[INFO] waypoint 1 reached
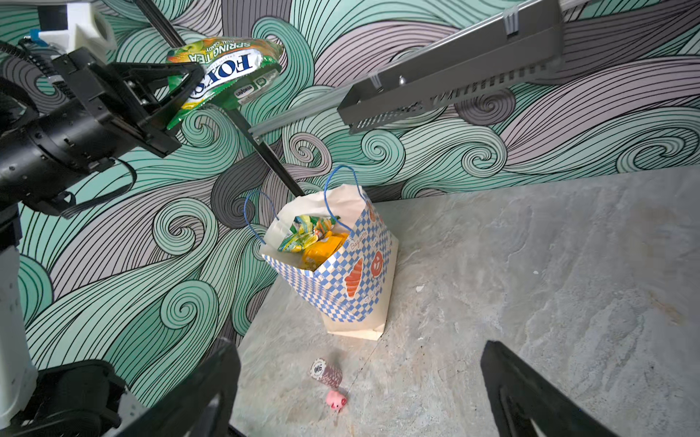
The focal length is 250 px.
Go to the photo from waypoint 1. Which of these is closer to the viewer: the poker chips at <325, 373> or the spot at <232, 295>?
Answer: poker chips at <325, 373>
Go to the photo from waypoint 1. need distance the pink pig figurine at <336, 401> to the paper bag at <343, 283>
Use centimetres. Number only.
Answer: 24.9
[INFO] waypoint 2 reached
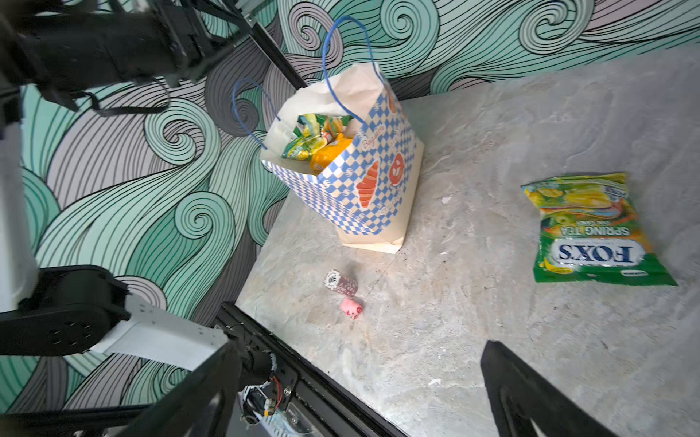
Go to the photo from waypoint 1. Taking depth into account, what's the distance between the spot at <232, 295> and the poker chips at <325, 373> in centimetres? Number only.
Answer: 48.4
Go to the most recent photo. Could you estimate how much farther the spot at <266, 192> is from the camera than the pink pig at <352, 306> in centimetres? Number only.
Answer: 36.4
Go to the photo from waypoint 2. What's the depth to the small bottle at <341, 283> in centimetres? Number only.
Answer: 51.0
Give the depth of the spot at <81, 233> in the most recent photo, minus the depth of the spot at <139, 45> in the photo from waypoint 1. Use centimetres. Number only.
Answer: -11.5
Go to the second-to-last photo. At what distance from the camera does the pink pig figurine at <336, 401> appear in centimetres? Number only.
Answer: 51.2
